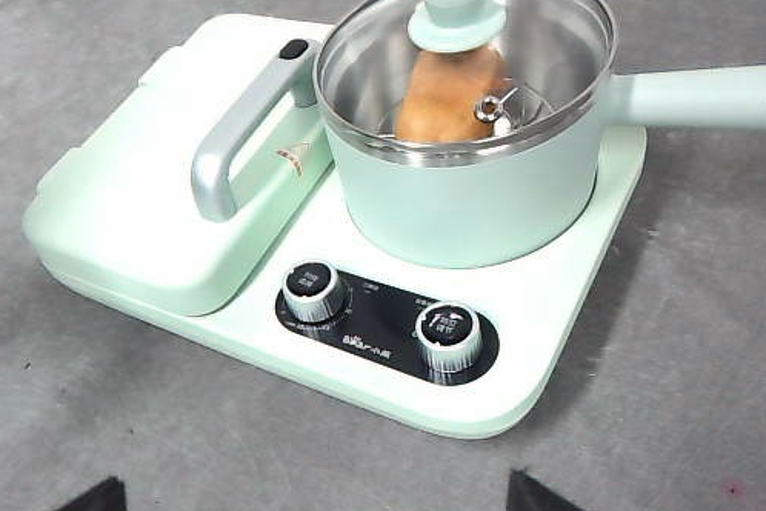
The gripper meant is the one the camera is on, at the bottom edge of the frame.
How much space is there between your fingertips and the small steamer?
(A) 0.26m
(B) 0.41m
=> (A)
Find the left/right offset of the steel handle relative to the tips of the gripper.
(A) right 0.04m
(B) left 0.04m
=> (B)
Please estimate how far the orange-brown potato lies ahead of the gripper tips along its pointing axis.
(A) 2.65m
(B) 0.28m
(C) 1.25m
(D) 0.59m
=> (B)
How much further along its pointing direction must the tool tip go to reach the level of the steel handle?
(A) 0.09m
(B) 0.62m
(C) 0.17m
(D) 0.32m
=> (D)
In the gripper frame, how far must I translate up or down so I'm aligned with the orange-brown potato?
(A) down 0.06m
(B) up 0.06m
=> (B)
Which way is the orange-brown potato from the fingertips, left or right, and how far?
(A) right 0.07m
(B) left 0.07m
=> (A)
